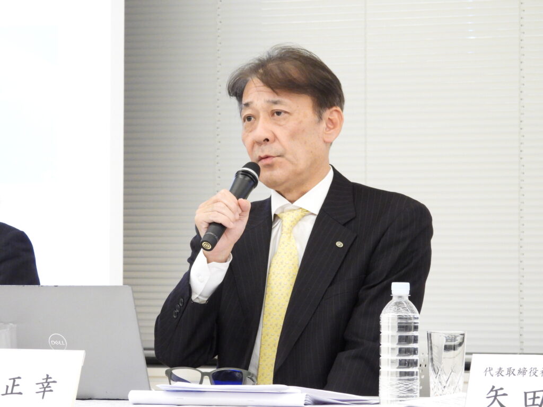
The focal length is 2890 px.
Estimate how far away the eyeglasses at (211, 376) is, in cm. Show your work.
Opposite edges: (166, 375), (254, 377)
Actual size ≈ 15.1 cm
Size in pixels = √((254 − 166)² + (377 − 375)²) = 88 px
Depth = focal length × actual size ÷ size in pixels = 2890 × 15.1 ÷ 88 = 495.9 cm
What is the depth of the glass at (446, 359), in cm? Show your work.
Opposite edges: (446, 331), (446, 395)
Actual size ≈ 10.9 cm
Size in pixels = 395 − 331 = 64 px
Depth = focal length × actual size ÷ size in pixels = 2890 × 10.9 ÷ 64 = 492.2 cm
